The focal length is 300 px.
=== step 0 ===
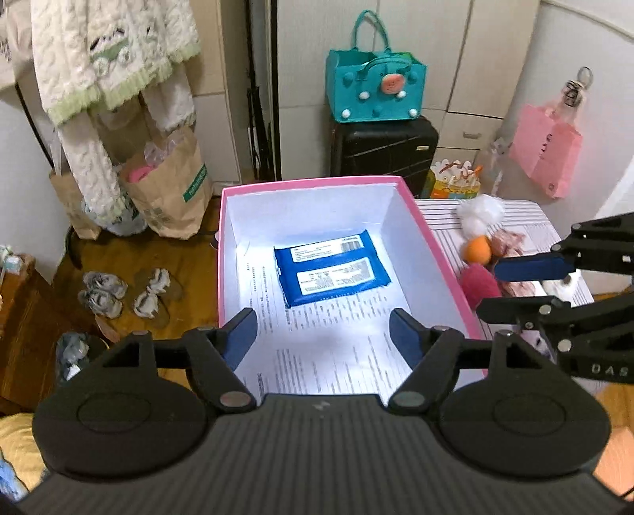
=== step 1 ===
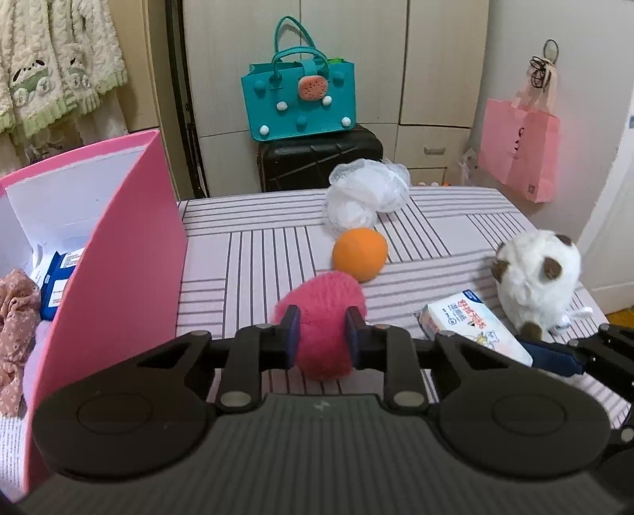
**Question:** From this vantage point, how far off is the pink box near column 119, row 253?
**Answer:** approx. 0.118 m

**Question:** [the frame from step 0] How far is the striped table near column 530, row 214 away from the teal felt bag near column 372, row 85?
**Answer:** approx. 0.565 m

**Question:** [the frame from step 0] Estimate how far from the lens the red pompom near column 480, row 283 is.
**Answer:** approx. 0.332 m

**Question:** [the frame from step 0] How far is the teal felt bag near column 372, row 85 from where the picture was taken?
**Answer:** approx. 0.769 m

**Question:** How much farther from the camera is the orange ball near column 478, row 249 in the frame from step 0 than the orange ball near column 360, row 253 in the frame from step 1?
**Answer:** 0.164 m

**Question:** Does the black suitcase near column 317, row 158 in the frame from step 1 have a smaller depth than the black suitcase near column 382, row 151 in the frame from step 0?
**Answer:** yes

